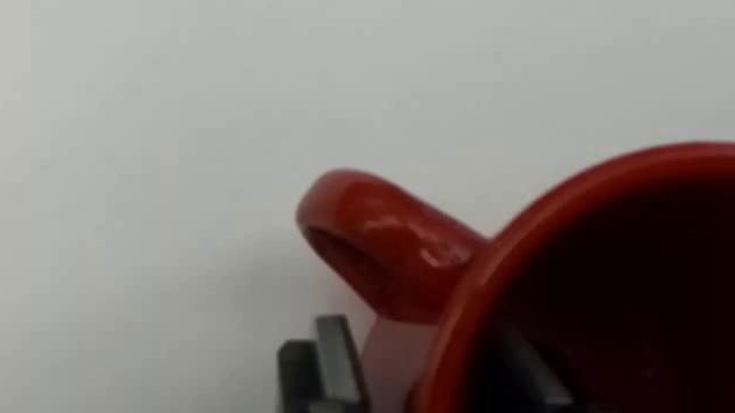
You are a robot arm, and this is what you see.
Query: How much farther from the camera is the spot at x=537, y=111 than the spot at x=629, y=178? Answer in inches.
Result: 3.1 in
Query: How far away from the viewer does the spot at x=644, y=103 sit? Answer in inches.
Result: 8.9 in
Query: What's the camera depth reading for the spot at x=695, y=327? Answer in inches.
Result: 7.7 in
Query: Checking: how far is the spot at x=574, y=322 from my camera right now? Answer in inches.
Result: 8.1 in
